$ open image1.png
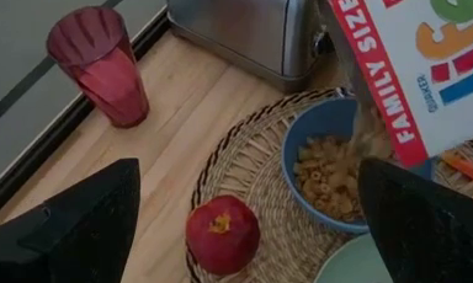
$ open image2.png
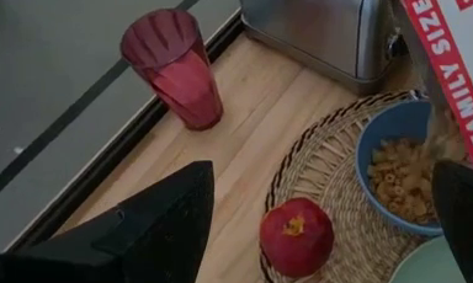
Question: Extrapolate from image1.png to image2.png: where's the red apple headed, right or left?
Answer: right

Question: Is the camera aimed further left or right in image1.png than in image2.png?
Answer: right

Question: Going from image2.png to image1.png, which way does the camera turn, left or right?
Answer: right

